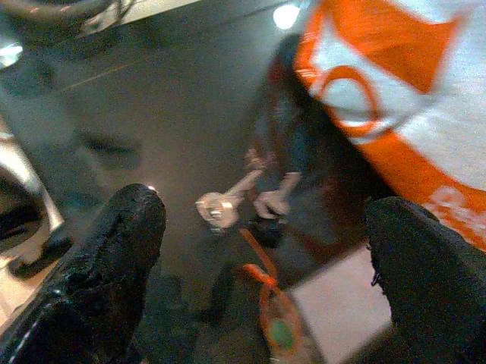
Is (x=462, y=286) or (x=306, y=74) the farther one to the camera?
(x=306, y=74)

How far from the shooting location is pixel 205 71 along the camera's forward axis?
0.875 feet

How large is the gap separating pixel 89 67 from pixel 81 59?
0.033 ft

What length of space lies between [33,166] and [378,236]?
0.224 metres

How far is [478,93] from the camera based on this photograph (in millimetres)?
155

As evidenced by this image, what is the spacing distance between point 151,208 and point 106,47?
22.8 centimetres

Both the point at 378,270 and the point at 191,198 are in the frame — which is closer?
the point at 378,270

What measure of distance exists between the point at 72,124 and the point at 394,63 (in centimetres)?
22.5

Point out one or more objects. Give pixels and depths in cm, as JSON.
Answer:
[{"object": "keys", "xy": [218, 210], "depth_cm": 21.4}]

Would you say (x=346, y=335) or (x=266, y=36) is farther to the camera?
(x=266, y=36)

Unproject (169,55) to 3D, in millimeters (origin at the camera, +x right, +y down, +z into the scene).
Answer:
(-64, -108, 267)

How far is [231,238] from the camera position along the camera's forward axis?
0.215 metres

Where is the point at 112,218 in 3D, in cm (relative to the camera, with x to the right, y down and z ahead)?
(-3.2, 1.0, 7.5)

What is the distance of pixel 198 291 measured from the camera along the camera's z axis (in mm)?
199

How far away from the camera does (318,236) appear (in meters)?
0.228

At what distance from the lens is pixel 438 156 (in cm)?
18.7

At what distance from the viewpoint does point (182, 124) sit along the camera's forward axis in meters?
0.243

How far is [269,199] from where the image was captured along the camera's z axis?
9.01 inches
